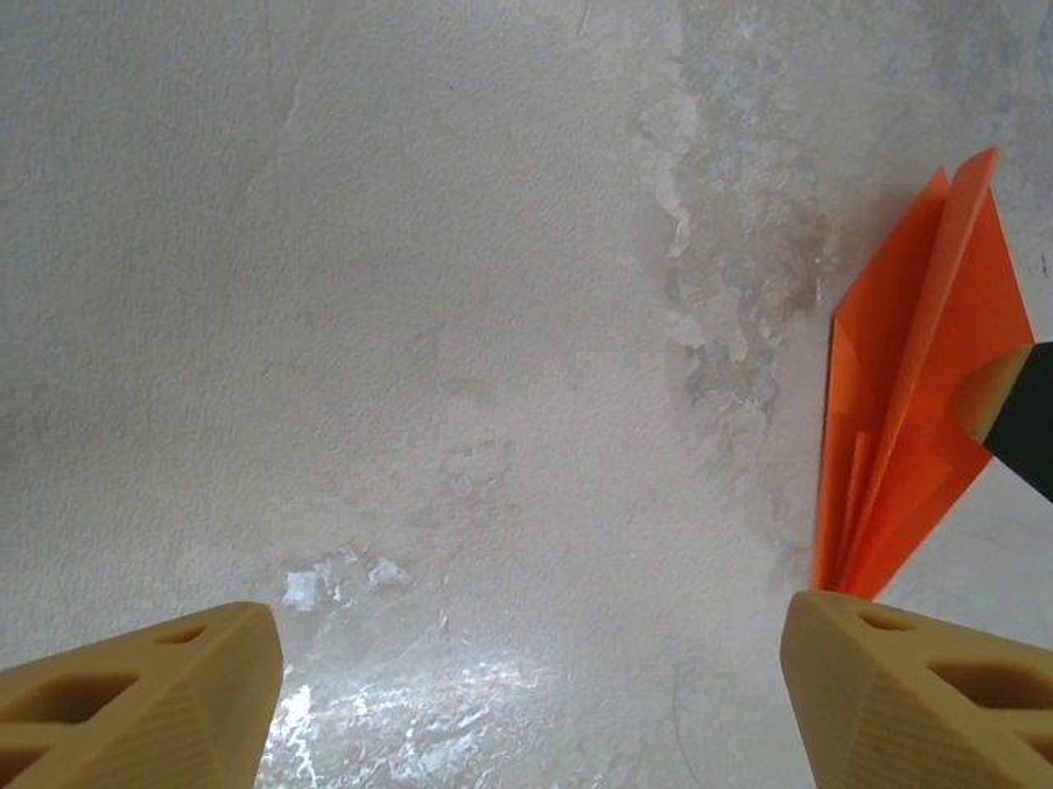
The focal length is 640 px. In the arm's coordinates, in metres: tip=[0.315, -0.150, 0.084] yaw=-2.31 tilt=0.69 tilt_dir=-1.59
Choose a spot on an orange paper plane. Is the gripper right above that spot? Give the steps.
Orange paper plane: at (933, 308)
Spot straight below the gripper: (372, 528)
Offset right in the picture ≈ 0.193 m
Offset up in the picture ≈ 0.061 m
Picture right, in the arm's axes = (cos(yaw), sin(yaw)) = (cos(-2.31), sin(-2.31)) = (-0.674, -0.739)
Picture up, in the arm's axes = (-sin(yaw), cos(yaw)) = (0.739, -0.674)
Move = offset right * picture right + offset up * picture up = 0.193 * (-0.674, -0.739) + 0.061 * (0.739, -0.674) = (-0.085, -0.184) m
New position = tip + move = (0.315, -0.150) + (-0.085, -0.184) = (0.230, -0.334) m
Length of the move = sqrt((-0.085)^2 + (-0.184)^2) = 0.203 m
Lined up (within 0.02 m)? 0.203 >= 0.02, so no
